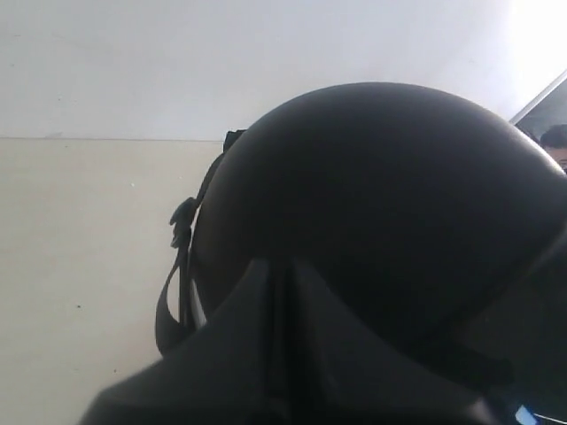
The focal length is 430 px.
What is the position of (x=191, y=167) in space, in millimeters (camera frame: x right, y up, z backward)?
(-158, 43, -765)

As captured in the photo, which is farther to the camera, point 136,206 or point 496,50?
point 496,50

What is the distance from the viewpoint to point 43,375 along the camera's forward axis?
0.40m

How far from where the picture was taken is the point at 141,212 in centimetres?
62.1

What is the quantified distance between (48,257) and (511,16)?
1057 mm

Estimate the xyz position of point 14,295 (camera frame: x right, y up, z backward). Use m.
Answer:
(-0.267, -0.103, -0.440)

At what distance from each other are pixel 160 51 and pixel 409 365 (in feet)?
2.00

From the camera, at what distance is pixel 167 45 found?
1.979ft

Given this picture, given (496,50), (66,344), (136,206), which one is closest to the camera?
(66,344)

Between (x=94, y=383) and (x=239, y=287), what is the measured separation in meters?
0.40

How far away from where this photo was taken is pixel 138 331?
487mm

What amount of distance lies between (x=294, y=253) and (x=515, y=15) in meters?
1.11

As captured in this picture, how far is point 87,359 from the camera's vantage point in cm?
43.5

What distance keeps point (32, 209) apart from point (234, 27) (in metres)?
0.36

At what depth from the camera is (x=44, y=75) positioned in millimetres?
540

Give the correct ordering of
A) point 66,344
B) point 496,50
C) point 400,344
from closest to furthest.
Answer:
point 400,344, point 66,344, point 496,50

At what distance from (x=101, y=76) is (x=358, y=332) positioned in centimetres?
59.6

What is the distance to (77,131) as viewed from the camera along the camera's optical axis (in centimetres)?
63.9

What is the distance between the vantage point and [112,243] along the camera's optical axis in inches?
21.78

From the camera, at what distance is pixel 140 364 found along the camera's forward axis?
0.46 metres

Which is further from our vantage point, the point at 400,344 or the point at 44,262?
the point at 44,262

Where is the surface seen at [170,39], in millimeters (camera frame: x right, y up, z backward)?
(-152, 208, -597)

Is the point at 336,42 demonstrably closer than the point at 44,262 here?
No
